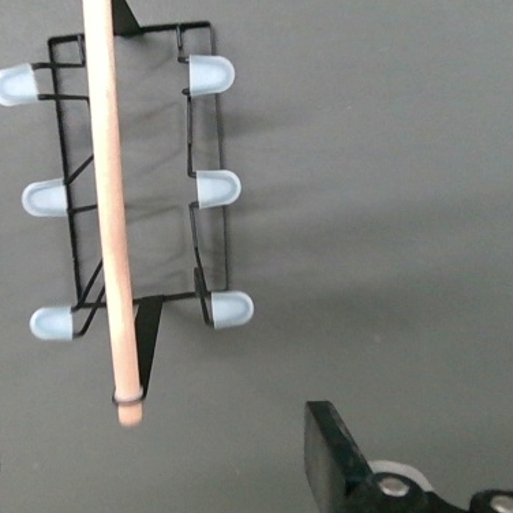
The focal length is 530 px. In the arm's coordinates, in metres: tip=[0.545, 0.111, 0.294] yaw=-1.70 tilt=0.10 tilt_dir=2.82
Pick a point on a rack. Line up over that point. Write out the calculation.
Rack: pixel (134, 183)
Going straight down, the gripper lands at: (179, 247)
Offset right in the picture ≈ -0.036 m
Offset up in the picture ≈ 0.056 m
Picture right, in the arm's axes = (cos(yaw), sin(yaw)) = (cos(-1.70), sin(-1.70)) = (-0.129, -0.992)
Picture up, in the arm's axes = (-sin(yaw), cos(yaw)) = (0.992, -0.129)
Move = offset right · picture right + offset up · picture up = -0.036 · (-0.129, -0.992) + 0.056 · (0.992, -0.129) = (0.060, 0.028) m
New position = tip + move = (0.545, 0.111) + (0.060, 0.028) = (0.605, 0.139) m
Length of the move = √(0.060² + 0.028²) = 0.066 m
Lined up before moving (within 0.02 m)? 0.066 ≥ 0.02, so no
